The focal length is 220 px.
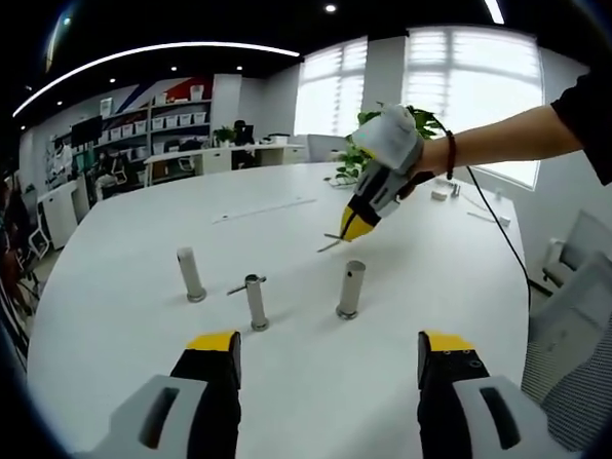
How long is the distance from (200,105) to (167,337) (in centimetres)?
566.2

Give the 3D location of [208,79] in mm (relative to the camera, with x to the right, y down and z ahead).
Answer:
(-2543, -3794, 4139)

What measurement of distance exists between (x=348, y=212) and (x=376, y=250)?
10.0 centimetres

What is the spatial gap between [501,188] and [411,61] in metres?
1.966

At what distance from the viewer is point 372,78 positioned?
8.214ft

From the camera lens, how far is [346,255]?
1.153 feet

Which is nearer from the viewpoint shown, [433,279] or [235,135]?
[433,279]

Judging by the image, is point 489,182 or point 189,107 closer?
point 489,182

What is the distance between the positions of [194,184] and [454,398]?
929 millimetres

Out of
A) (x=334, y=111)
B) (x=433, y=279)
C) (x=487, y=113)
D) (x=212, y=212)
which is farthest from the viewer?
(x=334, y=111)

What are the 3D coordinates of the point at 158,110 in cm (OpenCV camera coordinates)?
(-348.7, -277.5, 361.8)

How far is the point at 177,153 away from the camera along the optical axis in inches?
111.55

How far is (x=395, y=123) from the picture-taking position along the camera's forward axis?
0.679ft

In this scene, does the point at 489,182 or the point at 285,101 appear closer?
the point at 489,182

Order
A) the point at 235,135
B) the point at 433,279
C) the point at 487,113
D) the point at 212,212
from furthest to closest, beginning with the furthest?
the point at 235,135 > the point at 487,113 > the point at 212,212 > the point at 433,279

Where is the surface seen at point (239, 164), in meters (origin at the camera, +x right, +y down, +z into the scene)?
(-1.306, -1.264, 3.990)

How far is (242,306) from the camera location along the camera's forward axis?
0.236 metres

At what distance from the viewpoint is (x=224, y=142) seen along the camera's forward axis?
3.076 metres

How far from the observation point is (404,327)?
8.24 inches

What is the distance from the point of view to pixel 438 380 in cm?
5.6

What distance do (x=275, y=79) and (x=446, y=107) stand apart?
173.34 inches

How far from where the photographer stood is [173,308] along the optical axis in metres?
0.216

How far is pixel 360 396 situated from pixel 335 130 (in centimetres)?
383.9
